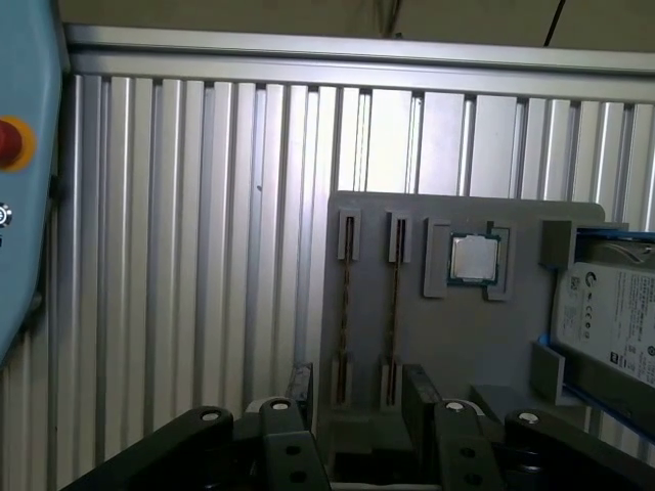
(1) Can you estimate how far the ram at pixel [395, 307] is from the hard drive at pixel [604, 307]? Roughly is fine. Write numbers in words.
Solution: one hundred thirty-one millimetres
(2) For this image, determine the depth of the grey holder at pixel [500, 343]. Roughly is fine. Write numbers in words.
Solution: three hundred five millimetres
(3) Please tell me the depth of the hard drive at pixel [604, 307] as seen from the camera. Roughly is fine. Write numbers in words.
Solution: two hundred forty-four millimetres
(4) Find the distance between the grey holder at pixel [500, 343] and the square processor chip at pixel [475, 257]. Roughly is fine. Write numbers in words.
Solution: seventy-two millimetres
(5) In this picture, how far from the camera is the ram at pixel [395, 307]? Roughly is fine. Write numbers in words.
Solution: three hundred one millimetres
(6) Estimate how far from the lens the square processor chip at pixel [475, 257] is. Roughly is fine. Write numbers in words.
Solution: two hundred ninety-one millimetres
